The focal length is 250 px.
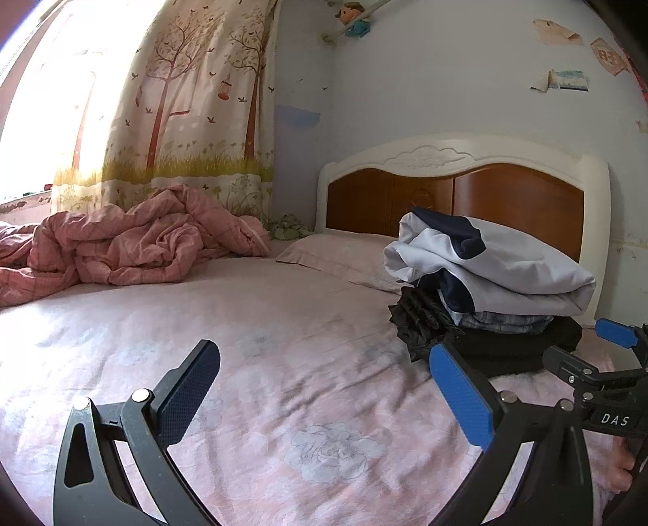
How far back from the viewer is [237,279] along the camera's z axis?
591 millimetres

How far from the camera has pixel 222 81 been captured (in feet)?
2.801

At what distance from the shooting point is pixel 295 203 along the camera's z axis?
54.79 inches

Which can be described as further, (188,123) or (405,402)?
(188,123)

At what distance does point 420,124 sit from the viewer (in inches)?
34.78

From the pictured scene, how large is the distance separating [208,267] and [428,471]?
722mm

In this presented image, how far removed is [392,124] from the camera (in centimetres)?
100.7

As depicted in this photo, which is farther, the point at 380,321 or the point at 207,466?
the point at 380,321

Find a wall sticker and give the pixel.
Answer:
(610, 57)

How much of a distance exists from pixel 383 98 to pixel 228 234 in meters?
1.016

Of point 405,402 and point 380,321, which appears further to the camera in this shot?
point 380,321

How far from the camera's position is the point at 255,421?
17.9 centimetres

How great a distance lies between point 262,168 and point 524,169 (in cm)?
110.8

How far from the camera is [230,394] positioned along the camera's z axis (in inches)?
8.31

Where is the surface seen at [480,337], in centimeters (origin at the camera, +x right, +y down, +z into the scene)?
(17.9, 7.7, 23.4)

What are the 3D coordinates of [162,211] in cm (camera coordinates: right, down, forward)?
(-51.6, -19.1, 66.4)

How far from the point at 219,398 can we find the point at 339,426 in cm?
11.6

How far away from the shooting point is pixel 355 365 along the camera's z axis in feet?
0.901
